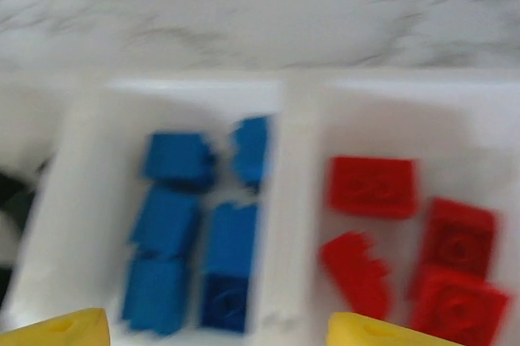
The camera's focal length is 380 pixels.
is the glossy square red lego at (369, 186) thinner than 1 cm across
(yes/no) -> no
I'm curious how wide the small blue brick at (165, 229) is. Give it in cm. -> 3.7
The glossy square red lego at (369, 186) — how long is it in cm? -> 4.8
